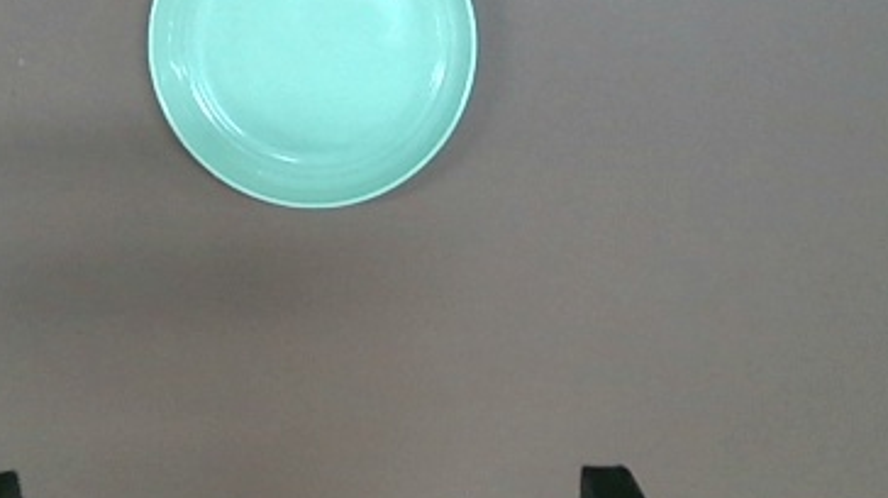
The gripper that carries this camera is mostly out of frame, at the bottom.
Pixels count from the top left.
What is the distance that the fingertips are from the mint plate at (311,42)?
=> My estimate: 44.1 centimetres.
